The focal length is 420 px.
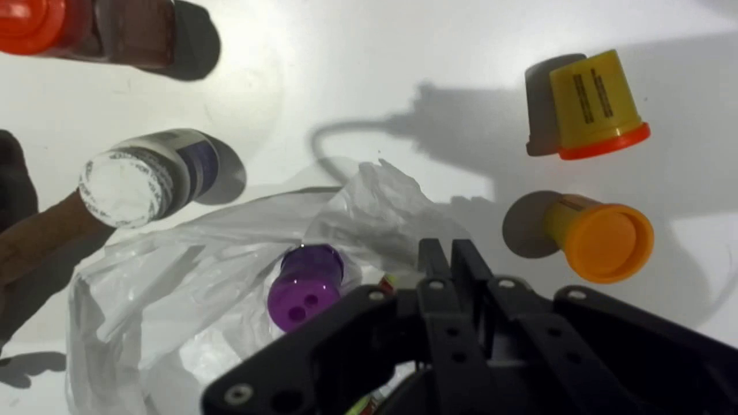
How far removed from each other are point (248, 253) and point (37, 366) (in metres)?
0.211

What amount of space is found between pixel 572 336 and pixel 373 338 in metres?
0.050

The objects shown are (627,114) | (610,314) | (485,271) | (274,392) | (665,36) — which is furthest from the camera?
(665,36)

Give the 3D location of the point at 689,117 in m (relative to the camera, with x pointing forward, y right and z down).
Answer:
(0.286, 0.215, -0.063)

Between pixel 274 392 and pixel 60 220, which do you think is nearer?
pixel 274 392

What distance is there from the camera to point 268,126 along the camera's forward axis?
28.2 centimetres

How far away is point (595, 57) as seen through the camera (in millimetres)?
240

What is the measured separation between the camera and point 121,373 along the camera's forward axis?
0.289 m

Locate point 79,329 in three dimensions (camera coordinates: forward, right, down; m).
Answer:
(0.258, -0.177, 0.072)

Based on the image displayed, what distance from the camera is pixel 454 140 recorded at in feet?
0.944

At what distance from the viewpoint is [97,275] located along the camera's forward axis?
0.827 ft

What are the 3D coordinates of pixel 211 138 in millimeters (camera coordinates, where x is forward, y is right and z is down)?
(283, -106, -48)

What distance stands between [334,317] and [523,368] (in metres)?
0.047

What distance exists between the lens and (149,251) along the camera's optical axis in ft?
0.825

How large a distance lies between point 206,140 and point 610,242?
260 millimetres

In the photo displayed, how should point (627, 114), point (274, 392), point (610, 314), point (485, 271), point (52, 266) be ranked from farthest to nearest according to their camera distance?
point (52, 266) → point (627, 114) → point (485, 271) → point (610, 314) → point (274, 392)

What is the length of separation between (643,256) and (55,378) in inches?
17.09

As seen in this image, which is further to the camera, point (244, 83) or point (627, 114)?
point (244, 83)

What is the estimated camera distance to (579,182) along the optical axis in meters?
0.298

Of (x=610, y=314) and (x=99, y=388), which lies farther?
(x=99, y=388)

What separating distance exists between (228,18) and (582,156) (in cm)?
23.2

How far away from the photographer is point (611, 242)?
0.258 m

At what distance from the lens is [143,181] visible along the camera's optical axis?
20.5cm
